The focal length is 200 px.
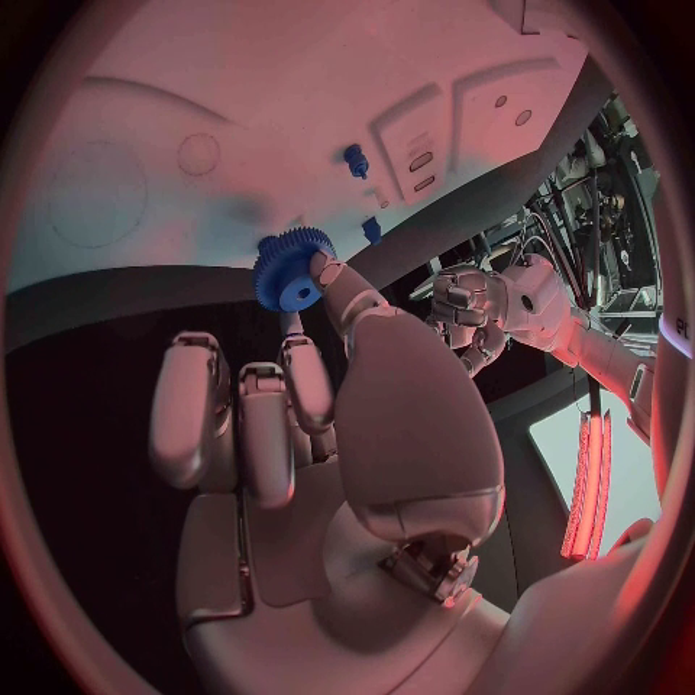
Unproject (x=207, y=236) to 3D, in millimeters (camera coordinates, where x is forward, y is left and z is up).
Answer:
(120, 104, 69)

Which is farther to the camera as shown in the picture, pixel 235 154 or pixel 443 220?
pixel 443 220

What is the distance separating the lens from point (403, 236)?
1.028ft

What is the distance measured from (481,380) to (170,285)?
124.04 inches

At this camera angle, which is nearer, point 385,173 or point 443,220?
point 385,173

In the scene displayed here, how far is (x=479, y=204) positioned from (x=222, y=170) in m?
0.410

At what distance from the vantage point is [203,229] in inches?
4.40

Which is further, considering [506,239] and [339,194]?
[506,239]

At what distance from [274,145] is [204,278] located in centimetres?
15.0

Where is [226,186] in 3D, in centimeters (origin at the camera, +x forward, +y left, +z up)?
(9.4, 7.3, 8.1)

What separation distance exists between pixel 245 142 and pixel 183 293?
165mm

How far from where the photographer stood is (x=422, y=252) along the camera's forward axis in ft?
1.522

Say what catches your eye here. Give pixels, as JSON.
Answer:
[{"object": "gear", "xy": [293, 270]}]

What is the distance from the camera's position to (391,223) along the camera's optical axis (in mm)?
248

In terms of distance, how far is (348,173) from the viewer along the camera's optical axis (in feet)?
0.437

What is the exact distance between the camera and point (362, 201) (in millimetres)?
178

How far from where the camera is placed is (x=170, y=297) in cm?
16.2

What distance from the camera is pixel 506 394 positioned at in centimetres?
223.5
